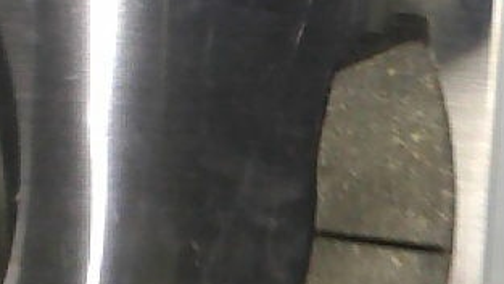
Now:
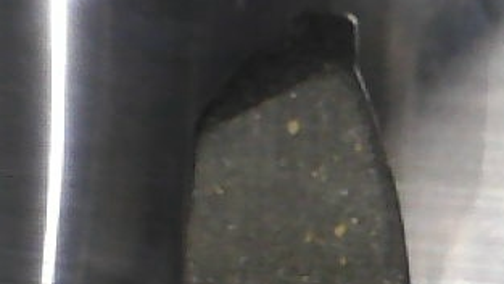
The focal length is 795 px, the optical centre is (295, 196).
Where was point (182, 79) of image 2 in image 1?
[271, 49]
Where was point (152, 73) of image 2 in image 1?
[252, 44]
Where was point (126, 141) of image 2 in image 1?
[233, 87]
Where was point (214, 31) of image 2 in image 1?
[293, 19]
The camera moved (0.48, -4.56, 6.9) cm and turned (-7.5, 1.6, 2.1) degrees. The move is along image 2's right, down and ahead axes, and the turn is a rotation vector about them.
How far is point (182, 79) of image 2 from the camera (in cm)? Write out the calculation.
Same point in image 1: (271, 49)
Lens distortion: small
Without the rotation = (271, 49) rotated by (7.5, -1.6, -2.1) degrees = (240, -61)
Parallax in y = -61 − 79 = -140 px
Pixels from centre = -61 − 196 = -257 px
Depth = (focal length × move down − pixels from centre × move ahead) / parallax = (795 × (-4.56) − (-257) × 6.9) / (-140) = (-3625.2 − (-1773.3)) / (-140) = -1851.9 / (-140) = 13.2 cm
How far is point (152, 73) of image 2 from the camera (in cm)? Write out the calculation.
Same point in image 1: (252, 44)
Lens distortion: small
Without the rotation = (252, 44) rotated by (7.5, -1.6, -2.1) degrees = (220, -66)
Parallax in y = -66 − 73 = -139 px
Pixels from centre = -66 − 196 = -262 px
Depth = (focal length × move down − pixels from centre × move ahead) / parallax = (795 × (-4.56) − (-262) × 6.9) / (-139) = (-3625.2 − (-1807.8)) / (-139) = -1817.4 / (-139) = 13.1 cm
